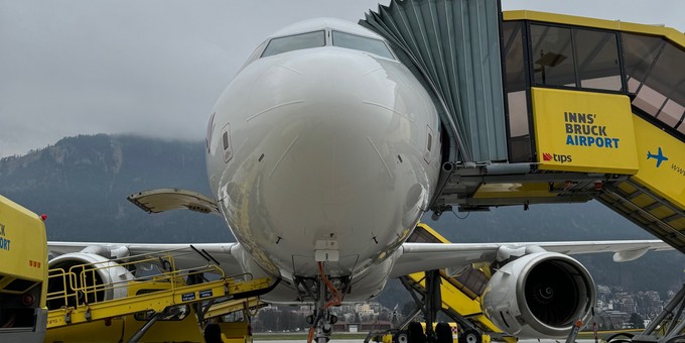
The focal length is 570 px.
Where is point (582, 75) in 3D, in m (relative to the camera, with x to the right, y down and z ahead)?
(3.57, -1.43, 8.41)

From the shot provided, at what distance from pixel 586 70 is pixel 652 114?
4.18ft

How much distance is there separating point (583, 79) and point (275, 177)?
6.00 metres

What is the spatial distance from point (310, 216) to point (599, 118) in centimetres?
509

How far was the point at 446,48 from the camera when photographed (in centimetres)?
709

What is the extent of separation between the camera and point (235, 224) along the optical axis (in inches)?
204

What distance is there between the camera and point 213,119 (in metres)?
5.29

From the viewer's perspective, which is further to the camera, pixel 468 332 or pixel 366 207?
pixel 468 332

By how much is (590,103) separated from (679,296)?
4717mm

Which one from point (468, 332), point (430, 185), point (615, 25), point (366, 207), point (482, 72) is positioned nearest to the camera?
point (366, 207)

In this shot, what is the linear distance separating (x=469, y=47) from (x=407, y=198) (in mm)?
3210

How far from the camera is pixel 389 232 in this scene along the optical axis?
495 cm

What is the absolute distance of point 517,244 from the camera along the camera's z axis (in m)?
10.9

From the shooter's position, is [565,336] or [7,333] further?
[565,336]

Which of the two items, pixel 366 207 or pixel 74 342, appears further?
pixel 74 342

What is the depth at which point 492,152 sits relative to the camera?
6875 mm

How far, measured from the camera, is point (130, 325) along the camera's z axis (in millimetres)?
8656

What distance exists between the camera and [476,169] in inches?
270

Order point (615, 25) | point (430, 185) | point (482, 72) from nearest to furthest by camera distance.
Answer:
point (430, 185) < point (482, 72) < point (615, 25)

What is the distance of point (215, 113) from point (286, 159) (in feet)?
4.63

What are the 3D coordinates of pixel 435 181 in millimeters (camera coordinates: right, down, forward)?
(925, 95, 5629)

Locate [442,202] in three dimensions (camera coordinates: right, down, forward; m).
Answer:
(1.68, 0.52, 9.51)

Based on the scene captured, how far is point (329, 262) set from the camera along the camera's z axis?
500 centimetres
